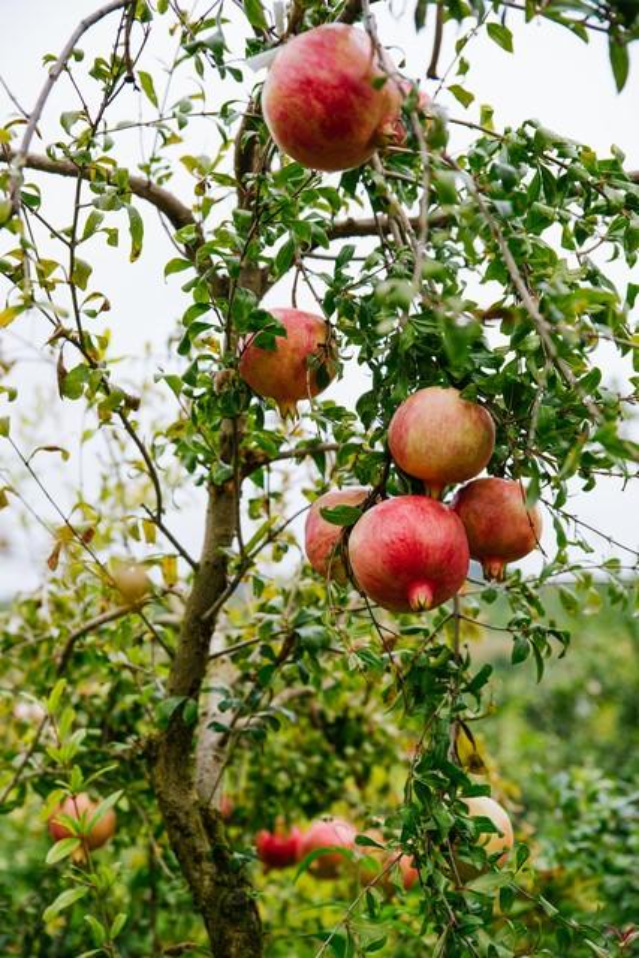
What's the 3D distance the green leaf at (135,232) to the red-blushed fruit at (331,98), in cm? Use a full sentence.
The Euclidean distance from the green leaf at (135,232) to the red-blushed fruit at (331,98) measures 26.8 centimetres.
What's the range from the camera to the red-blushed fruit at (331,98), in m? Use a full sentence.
The depth of the red-blushed fruit at (331,98) is 0.882 metres.
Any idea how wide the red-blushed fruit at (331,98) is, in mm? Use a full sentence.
The true width of the red-blushed fruit at (331,98) is 88 millimetres.
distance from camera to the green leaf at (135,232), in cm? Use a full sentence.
In camera coordinates, the green leaf at (135,232) has a depth of 110.2 centimetres.
